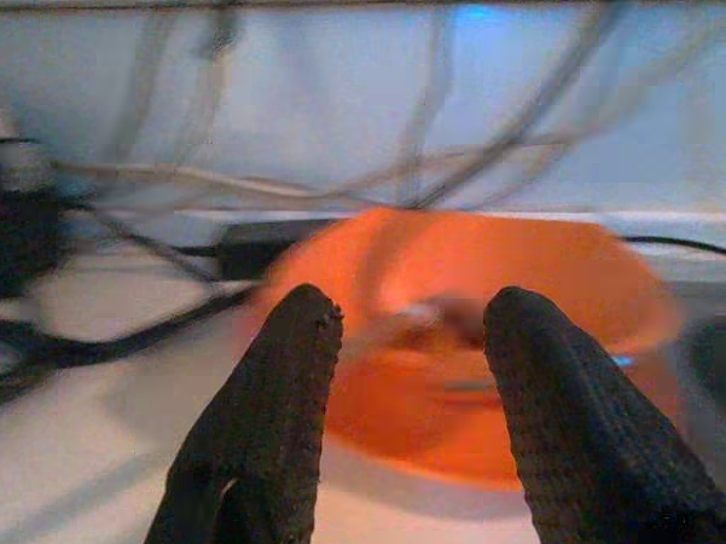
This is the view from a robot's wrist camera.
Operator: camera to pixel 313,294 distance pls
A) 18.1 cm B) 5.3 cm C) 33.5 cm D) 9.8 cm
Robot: D
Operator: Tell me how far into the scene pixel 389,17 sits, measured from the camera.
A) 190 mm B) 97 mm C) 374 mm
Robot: C
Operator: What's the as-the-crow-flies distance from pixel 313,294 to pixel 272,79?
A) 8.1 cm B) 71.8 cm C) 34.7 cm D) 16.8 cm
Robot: C
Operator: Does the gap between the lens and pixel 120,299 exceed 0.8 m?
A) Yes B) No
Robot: B
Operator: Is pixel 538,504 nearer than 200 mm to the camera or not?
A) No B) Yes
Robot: B
